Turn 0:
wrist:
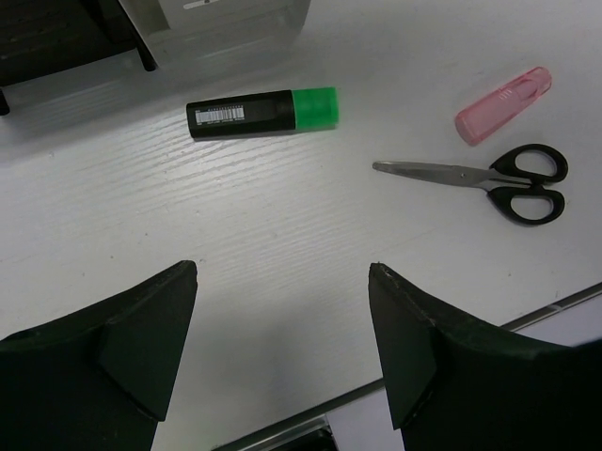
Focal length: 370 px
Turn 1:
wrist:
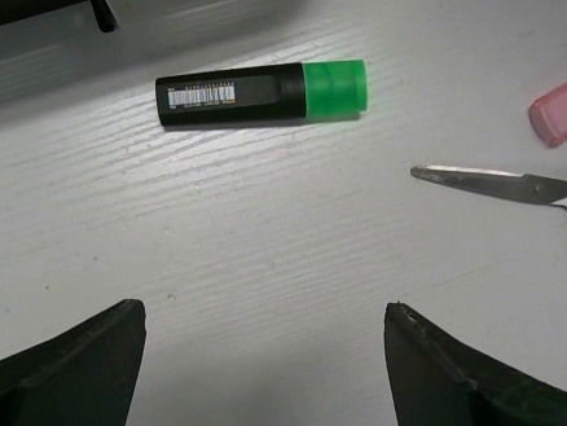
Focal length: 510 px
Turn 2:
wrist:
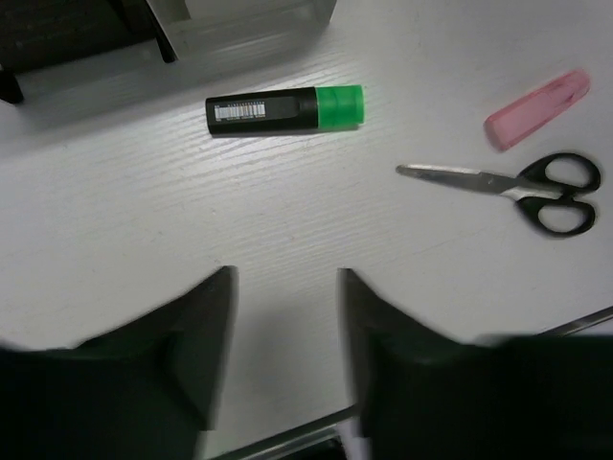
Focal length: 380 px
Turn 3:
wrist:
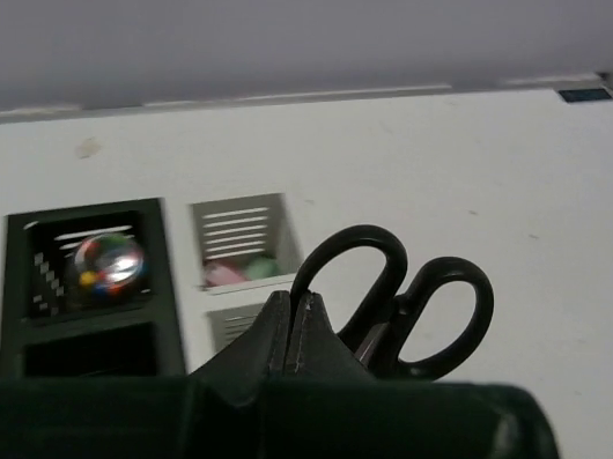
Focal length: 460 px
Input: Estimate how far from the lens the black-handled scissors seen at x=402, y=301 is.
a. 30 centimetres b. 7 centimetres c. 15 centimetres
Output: c.
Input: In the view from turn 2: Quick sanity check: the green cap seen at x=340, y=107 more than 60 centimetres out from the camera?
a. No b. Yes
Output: a.
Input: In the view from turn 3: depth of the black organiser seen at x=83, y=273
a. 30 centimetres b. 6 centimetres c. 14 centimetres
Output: a.
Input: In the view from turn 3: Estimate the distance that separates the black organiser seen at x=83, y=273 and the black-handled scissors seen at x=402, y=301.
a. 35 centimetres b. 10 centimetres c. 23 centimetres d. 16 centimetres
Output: c.
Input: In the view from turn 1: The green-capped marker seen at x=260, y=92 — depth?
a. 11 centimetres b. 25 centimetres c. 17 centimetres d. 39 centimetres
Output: b.
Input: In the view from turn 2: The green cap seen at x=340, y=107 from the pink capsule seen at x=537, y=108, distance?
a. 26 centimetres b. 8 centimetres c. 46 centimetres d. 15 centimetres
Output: d.
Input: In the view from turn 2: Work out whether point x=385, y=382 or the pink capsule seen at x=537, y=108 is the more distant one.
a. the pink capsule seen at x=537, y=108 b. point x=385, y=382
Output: a.
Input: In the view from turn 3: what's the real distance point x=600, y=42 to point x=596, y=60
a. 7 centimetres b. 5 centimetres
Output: b.
